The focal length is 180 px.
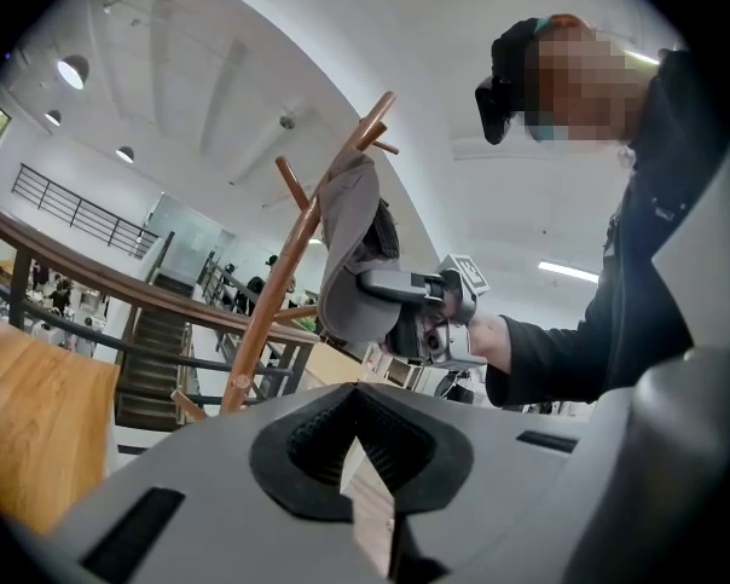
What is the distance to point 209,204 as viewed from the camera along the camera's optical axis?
374.1 cm

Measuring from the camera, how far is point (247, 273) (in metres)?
5.103

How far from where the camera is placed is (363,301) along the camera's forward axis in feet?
0.565

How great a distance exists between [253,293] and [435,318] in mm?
1818

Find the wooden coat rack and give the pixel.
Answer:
(281, 267)

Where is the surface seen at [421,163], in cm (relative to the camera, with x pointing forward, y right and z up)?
(129.9, 46.9, 105.6)

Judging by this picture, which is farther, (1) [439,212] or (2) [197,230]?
(2) [197,230]

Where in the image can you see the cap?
[348,244]

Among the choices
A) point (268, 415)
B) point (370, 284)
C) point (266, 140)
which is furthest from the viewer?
point (266, 140)

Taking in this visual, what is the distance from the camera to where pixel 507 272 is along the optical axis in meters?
3.265

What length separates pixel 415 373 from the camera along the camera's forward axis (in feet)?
11.950

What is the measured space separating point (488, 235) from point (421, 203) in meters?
2.160

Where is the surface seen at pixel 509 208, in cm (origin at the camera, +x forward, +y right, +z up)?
(206.2, 202.7, 116.6)

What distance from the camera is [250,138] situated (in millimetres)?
2234

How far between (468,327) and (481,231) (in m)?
3.304

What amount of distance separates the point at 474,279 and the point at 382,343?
0.480 feet

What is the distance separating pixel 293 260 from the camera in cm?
22.2

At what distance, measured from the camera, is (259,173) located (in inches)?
132.92

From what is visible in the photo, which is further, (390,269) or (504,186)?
(504,186)
